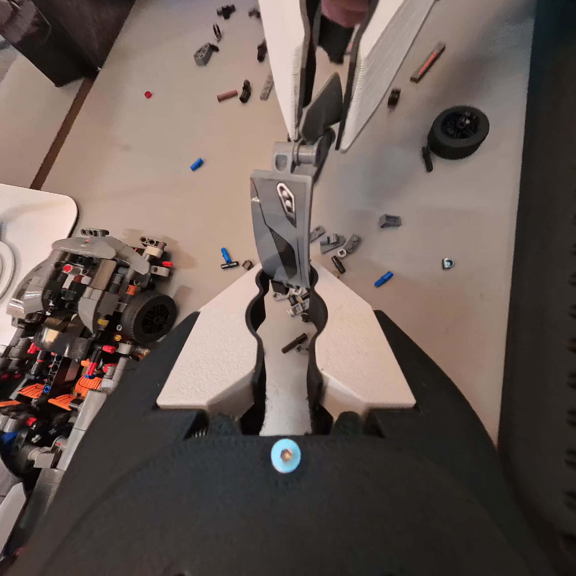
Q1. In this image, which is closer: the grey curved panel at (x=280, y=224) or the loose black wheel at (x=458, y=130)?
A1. the grey curved panel

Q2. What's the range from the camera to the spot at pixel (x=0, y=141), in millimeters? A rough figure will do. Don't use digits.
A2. three hundred thirty-three millimetres

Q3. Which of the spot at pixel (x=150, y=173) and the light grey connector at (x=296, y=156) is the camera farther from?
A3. the spot at pixel (x=150, y=173)

